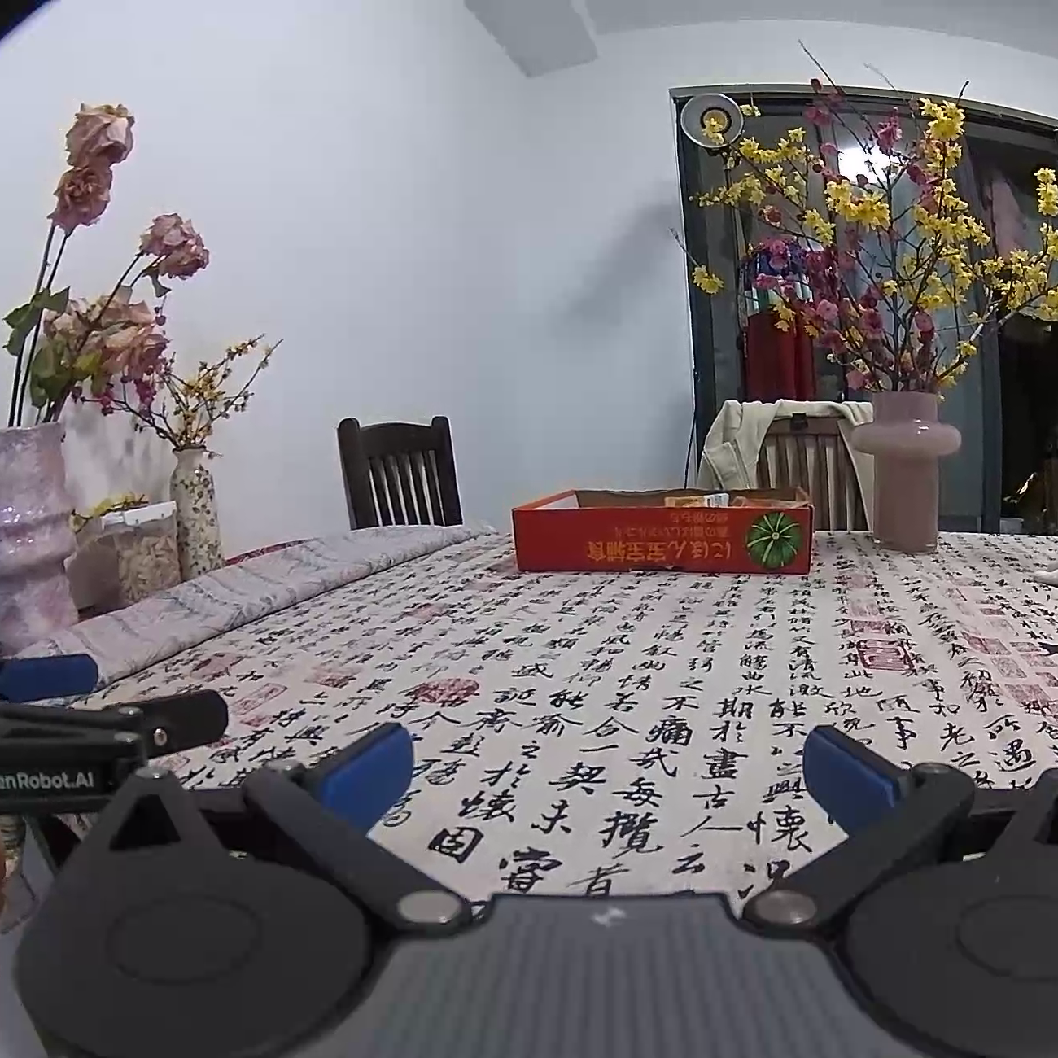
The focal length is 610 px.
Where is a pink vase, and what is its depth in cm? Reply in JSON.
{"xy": [903, 439], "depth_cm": 64.9}
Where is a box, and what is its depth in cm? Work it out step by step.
Location: (578, 531)
Edge pixels: (513, 531), (810, 531)
Apparent size = 810 - 513 = 297 px
Actual size: about 31.8 cm
Distance = focal length * actual size / apparent size = 610 * 31.8 / 297 = 65.3 cm
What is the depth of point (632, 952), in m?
0.050
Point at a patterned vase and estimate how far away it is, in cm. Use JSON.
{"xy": [190, 483], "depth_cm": 65.3}
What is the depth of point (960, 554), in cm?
65.9
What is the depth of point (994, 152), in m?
1.754
